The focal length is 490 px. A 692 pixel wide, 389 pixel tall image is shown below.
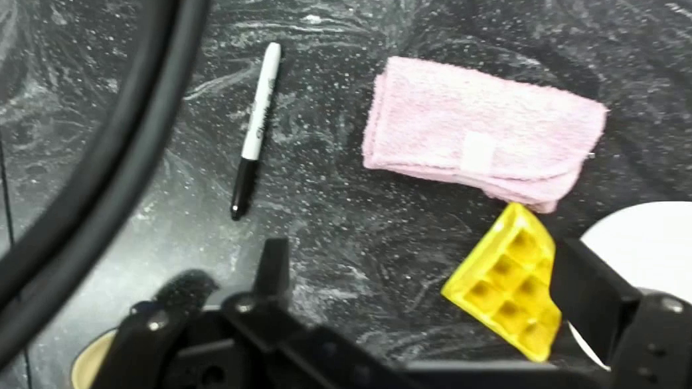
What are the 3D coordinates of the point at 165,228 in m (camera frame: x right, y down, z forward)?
(-0.150, 0.028, 0.398)

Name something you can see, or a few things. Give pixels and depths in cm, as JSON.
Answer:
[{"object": "dark table", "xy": [323, 214], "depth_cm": 37.6}, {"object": "sharpie", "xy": [257, 121], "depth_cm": 36.0}, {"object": "white bowl", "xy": [675, 261], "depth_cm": 34.1}, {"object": "folded pink towel", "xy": [483, 121], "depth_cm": 32.5}]

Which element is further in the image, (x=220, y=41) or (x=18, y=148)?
(x=18, y=148)

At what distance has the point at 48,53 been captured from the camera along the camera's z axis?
15.11 inches

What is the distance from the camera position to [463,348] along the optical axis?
1.245 ft

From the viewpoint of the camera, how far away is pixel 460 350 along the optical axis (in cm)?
38.0

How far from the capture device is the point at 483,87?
32.4 cm

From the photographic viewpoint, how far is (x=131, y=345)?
3.80 inches

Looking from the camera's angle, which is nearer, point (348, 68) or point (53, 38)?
point (348, 68)

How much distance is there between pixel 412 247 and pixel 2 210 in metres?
0.355

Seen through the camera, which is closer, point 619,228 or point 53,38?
point 619,228

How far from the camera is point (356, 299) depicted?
15.17 inches

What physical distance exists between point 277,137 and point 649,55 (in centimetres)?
25.8

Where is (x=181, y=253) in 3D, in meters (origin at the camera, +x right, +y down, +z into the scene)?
(-0.137, 0.049, 0.400)

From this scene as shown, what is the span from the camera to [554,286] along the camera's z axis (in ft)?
0.523

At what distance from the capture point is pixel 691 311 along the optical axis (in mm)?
116

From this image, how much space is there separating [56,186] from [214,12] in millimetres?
201

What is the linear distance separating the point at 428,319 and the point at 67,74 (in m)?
0.347
